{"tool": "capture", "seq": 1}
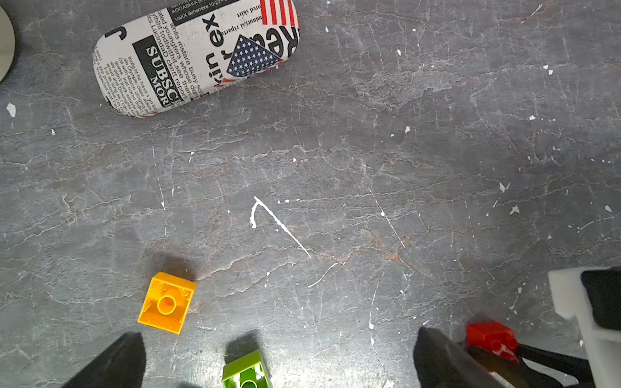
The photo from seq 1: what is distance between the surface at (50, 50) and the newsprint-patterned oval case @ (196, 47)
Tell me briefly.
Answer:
Roughly 12.3 cm.
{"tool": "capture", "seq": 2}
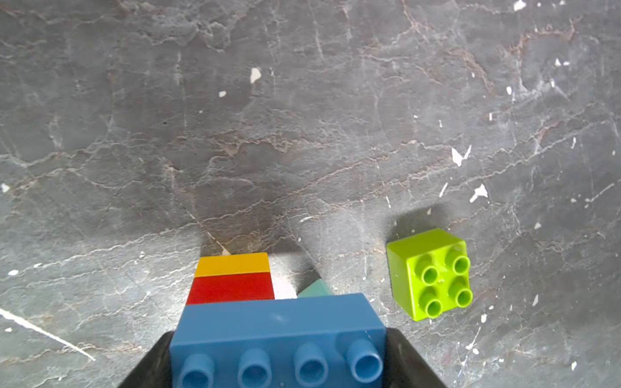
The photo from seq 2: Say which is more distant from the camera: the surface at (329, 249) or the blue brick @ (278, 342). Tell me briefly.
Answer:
The more distant is the surface at (329, 249).
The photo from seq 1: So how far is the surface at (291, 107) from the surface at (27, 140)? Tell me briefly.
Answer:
About 21.2 cm.
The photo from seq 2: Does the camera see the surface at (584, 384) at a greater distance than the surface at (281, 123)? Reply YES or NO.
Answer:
YES.
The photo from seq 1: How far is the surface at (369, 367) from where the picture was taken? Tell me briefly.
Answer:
It's 26.7 cm away.
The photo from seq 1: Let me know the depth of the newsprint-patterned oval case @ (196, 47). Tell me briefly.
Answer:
The newsprint-patterned oval case @ (196, 47) sits about 20.3 cm away.
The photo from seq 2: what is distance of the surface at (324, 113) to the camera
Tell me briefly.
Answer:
Around 13.7 cm.
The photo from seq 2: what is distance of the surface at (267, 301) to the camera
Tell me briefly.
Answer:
Somewhere near 9.2 cm.
